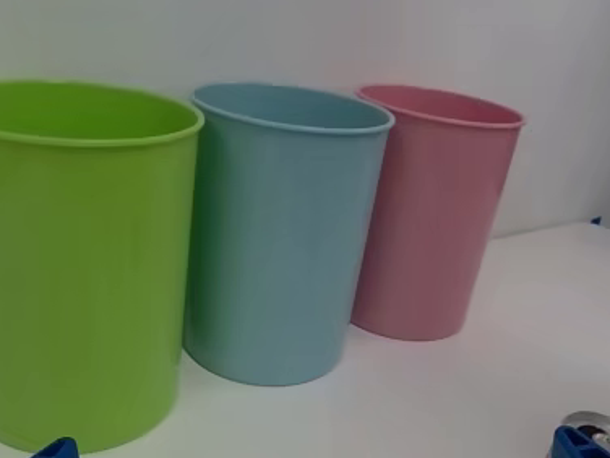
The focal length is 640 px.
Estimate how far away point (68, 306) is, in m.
0.393
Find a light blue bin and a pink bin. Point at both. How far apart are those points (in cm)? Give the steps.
Light blue bin: at (283, 205), depth: about 46.4 cm
Pink bin: at (442, 182), depth: about 56.5 cm
Gap in the image plane: about 13.8 cm
Depth gap = 56.5 - 46.4 = 10.1 cm
Total distance = sqrt(gap in the image plane^2 + depth gap^2) = sqrt(13.8^2 + 10.1^2) = 17.1 cm
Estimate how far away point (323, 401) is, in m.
0.527
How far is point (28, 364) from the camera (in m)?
0.408
